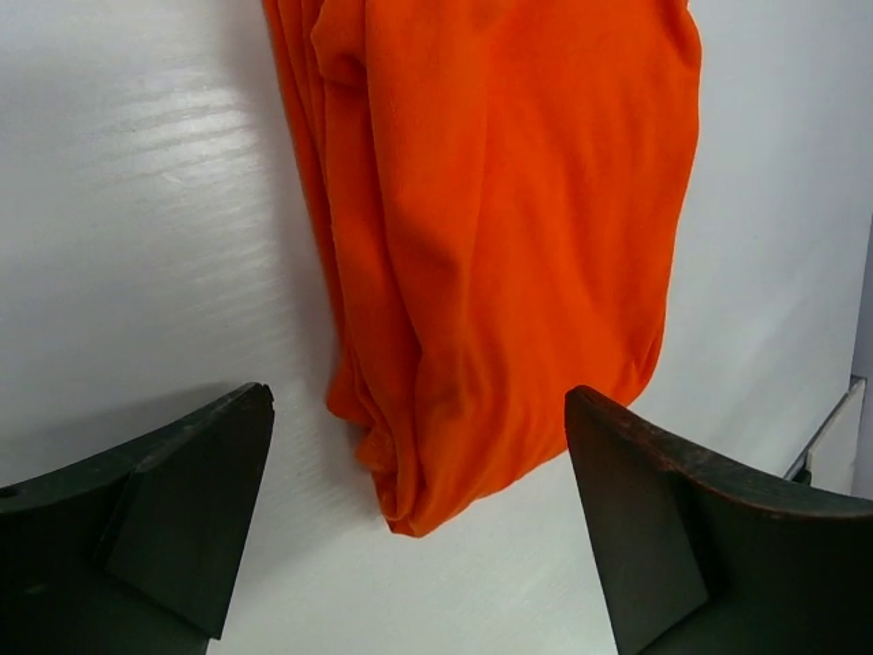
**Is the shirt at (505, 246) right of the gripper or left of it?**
right

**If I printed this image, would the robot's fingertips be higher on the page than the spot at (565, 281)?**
no

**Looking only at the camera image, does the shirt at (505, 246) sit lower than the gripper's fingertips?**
no

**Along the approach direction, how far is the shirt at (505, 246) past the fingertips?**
44 mm

